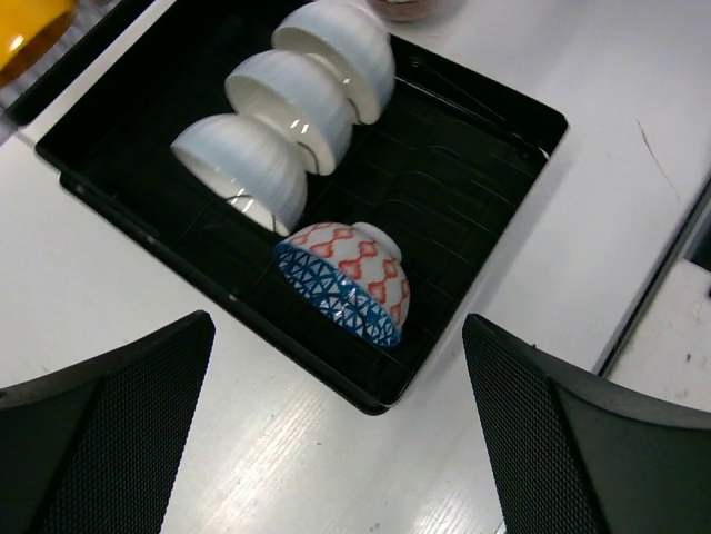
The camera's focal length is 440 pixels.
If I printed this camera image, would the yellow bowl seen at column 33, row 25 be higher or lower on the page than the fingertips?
The yellow bowl seen at column 33, row 25 is higher in the camera image.
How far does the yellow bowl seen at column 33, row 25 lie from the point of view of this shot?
34.5 centimeters, roughly.
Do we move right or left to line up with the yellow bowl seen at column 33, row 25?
It's left for the yellow bowl seen at column 33, row 25.
